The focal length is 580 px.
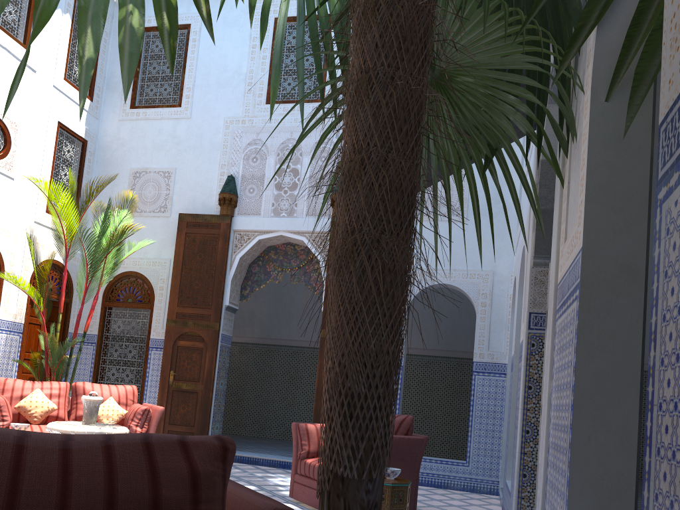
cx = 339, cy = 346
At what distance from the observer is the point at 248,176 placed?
241 inches

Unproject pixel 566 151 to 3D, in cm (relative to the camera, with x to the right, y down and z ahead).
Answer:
(74, -64, 190)

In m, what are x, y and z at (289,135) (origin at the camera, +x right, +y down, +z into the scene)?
(-0.52, -2.20, 6.06)

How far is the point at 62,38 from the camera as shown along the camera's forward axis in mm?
5966

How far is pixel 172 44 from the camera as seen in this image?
1.70 metres

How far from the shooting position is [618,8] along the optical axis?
1.45 m

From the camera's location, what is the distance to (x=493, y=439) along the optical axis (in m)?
5.28

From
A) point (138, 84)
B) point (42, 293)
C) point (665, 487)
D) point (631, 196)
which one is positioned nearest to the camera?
point (665, 487)

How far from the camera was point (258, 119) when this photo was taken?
616cm

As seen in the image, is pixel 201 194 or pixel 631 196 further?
pixel 201 194

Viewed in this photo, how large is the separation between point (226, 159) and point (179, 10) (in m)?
1.90

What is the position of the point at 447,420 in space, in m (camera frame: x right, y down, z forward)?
(1.42, 0.97, 7.63)

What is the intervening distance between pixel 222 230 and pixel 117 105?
2.09 m

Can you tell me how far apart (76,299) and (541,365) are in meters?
5.25

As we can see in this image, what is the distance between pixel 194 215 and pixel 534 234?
3.99m

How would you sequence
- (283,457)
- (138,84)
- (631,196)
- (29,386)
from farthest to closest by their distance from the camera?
(138,84)
(283,457)
(29,386)
(631,196)

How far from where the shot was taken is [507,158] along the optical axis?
552cm

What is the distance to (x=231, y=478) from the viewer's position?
4865mm

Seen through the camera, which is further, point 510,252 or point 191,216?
point 191,216

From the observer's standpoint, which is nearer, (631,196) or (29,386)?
(631,196)

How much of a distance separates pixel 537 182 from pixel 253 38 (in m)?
4.44

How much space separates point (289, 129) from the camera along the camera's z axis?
19.9 ft

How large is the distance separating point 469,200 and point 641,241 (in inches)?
169
